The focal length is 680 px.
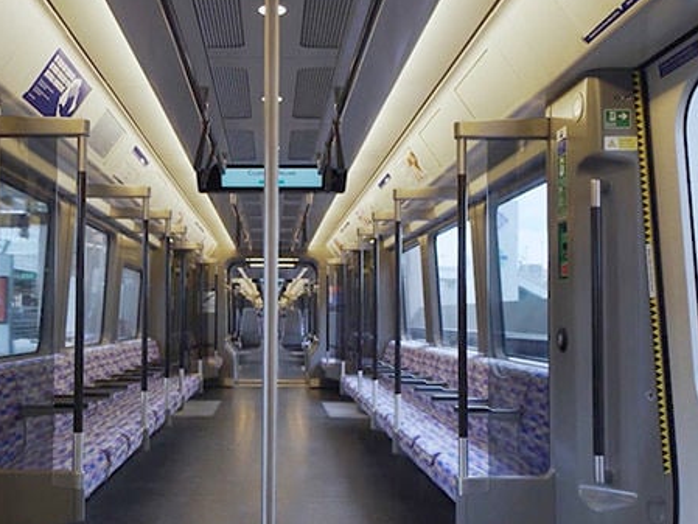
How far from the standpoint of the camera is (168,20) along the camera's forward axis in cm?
348

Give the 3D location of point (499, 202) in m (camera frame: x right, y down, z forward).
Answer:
(0.96, -0.38, 4.61)

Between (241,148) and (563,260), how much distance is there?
14.0ft

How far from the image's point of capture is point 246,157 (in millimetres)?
7496

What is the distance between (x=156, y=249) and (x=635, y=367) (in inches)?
307

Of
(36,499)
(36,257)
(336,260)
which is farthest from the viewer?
(336,260)

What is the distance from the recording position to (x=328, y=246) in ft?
42.7

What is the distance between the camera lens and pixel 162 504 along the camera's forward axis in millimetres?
4974

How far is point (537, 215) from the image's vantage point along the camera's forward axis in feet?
12.9

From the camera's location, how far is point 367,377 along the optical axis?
378 inches

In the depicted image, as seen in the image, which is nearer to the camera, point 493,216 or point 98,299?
point 493,216

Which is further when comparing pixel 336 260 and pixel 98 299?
pixel 336 260

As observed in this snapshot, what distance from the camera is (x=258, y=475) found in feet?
20.2

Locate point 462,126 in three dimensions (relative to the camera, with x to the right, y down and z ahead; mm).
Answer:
(554, -680, 3585)

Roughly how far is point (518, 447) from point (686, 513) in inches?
43.3

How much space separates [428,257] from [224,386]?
6.91 metres

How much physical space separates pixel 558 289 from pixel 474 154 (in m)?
1.37

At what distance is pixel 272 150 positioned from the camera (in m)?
2.16

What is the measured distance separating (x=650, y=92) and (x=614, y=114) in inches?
7.5

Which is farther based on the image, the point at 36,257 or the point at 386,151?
the point at 386,151

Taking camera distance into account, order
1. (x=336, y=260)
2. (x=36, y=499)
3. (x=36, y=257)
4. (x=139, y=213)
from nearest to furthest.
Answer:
(x=36, y=499) < (x=36, y=257) < (x=139, y=213) < (x=336, y=260)

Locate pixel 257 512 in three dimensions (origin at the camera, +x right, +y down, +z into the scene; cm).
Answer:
(-69, 184, 483)

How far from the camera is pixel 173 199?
839 centimetres
